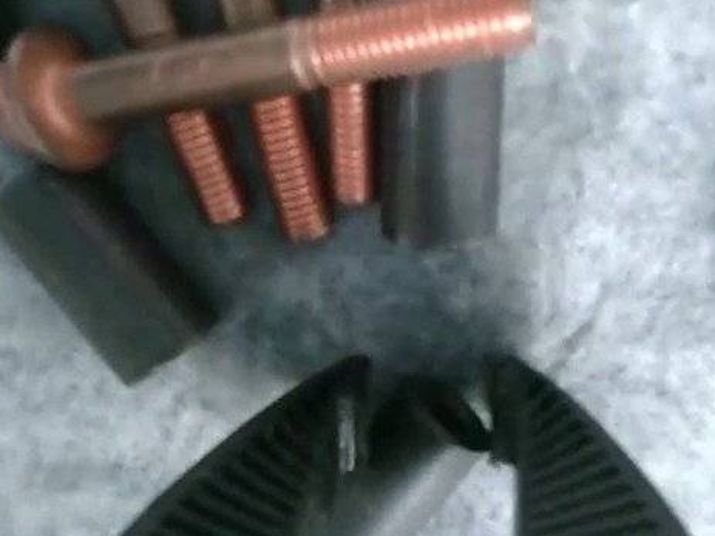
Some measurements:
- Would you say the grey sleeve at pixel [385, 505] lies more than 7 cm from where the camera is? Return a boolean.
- true
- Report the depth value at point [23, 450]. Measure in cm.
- about 13.7 cm
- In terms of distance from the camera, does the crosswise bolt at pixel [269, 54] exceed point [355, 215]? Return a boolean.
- false
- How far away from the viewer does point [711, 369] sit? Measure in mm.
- about 116 mm
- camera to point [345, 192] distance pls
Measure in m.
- about 0.111 m
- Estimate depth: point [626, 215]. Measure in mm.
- about 111 mm
